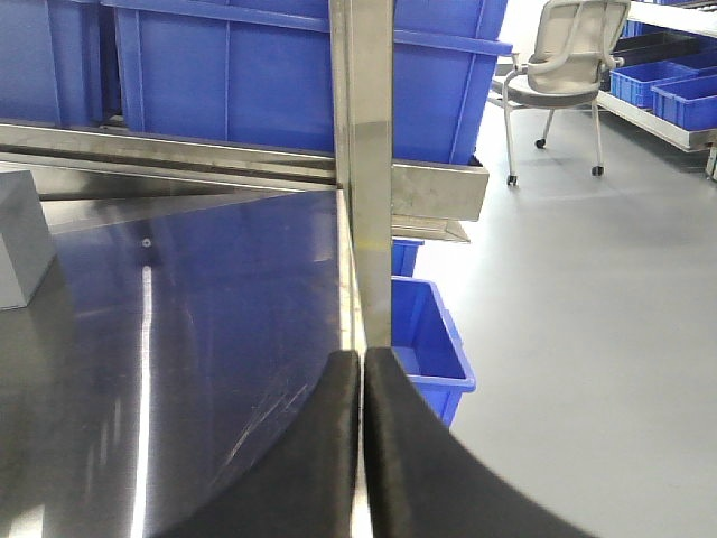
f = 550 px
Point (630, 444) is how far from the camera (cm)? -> 129.2 cm
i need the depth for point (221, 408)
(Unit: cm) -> 32.2 cm
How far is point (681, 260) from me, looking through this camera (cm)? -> 202.8 cm
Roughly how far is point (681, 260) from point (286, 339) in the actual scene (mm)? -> 2052 mm
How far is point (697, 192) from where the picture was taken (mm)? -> 2574 mm
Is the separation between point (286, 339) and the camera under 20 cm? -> no
